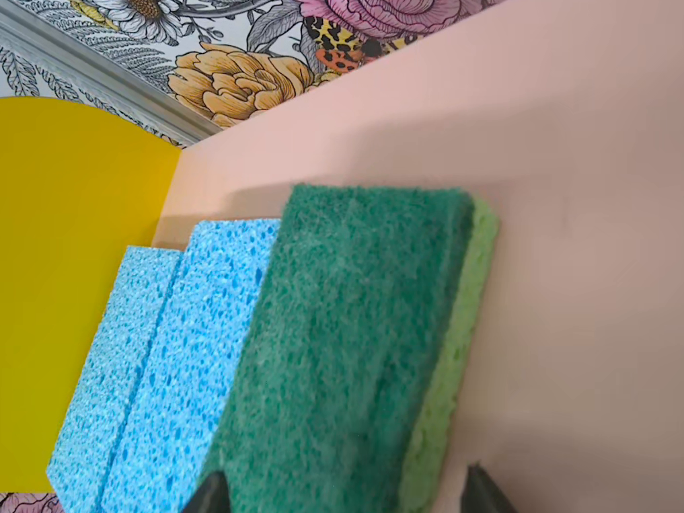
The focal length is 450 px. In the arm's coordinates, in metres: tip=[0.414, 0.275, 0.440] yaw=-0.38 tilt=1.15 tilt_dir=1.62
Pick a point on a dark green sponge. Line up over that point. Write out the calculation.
Dark green sponge: pixel (341, 353)
Spot straight below the gripper: (356, 494)
Error right in the picture ~ -0.004 m
Error up in the picture ~ 0.029 m
Picture right, in the arm's axes = (cos(yaw), sin(yaw)) = (cos(-0.38), sin(-0.38)) = (0.929, -0.371)
Picture up, in the arm's axes = (-sin(yaw), cos(yaw)) = (0.371, 0.929)
Move = error right * picture right + error up * picture up = -0.004 * (0.929, -0.371) + 0.029 * (0.371, 0.929) = (0.007, 0.028) m
Goal = tip + move = (0.414, 0.275) + (0.007, 0.028) = (0.421, 0.303) m
Distance to move = sqrt(0.007**2 + 0.028**2) = 0.029 m
Already lined up (within 0.02 m)? 0.029 >= 0.02, so no
